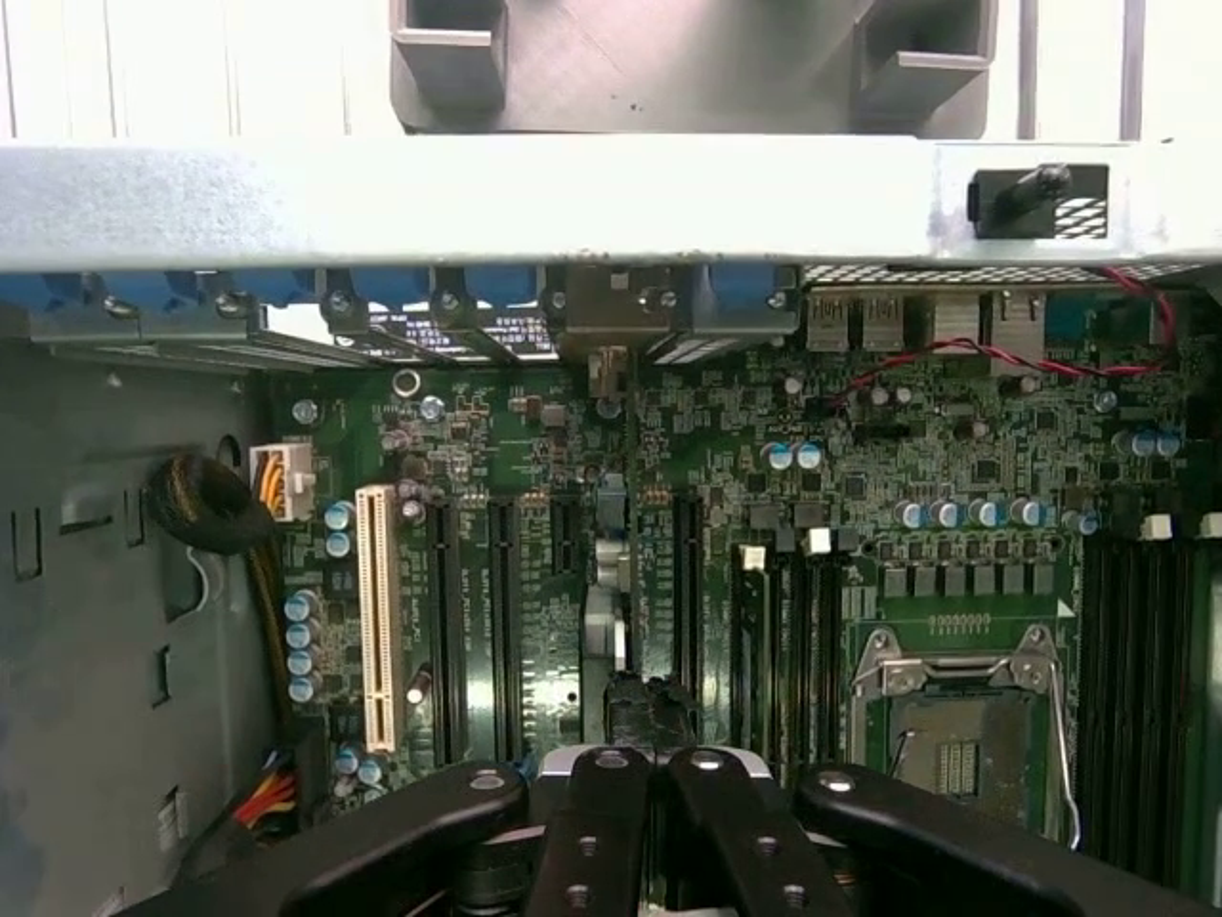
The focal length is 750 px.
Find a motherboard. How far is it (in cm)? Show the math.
Position in the image: (867, 558)
Edges: (286, 562), (1158, 576)
Apparent size = √((1158 − 286)² + (576 − 562)²) = 872 px
Physical size ≈ 29.9 cm
Depth = focal length × physical size / apparent size = 750 × 29.9 / 872 = 25.7 cm
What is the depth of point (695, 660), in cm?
25.6
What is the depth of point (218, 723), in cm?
22.1
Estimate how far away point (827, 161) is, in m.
0.099
